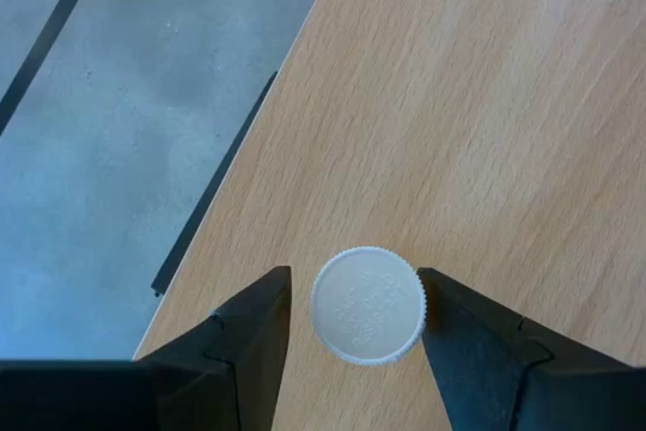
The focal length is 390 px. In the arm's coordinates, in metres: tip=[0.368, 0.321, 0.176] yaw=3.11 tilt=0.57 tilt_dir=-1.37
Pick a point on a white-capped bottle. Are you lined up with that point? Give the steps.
White-capped bottle: at (367, 304)
Spot straight below the gripper: (361, 286)
Error right in the image: about 0.003 m
Error up in the image: about -0.005 m
Image right, in the arm's axes = (cos(yaw), sin(yaw)) = (cos(3.11), sin(3.11)) = (-1.000, 0.032)
Image up, in the arm's axes = (-sin(yaw), cos(yaw)) = (-0.032, -1.000)
Move = error right * image right + error up * image up = 0.003 * (-1.000, 0.032) + (-0.005) * (-0.032, -1.000) = (-0.003, 0.005) m
Goal = tip + move = (0.368, 0.321) + (-0.003, 0.005) = (0.365, 0.326) m
Distance to move = sqrt((-0.003)^2 + 0.005^2) = 0.006 m
Lined up (within 0.02 m)? 0.006 < 0.02, so yes
